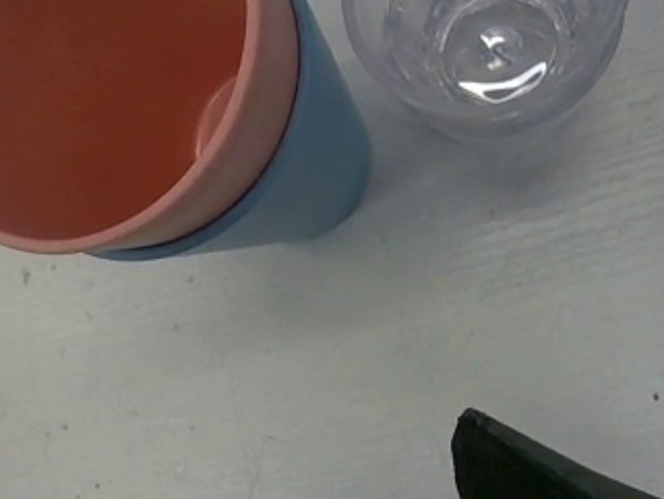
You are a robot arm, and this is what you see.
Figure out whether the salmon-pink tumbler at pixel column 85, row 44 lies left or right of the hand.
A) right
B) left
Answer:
B
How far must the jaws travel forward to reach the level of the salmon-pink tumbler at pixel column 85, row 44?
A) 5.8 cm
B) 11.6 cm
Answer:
B
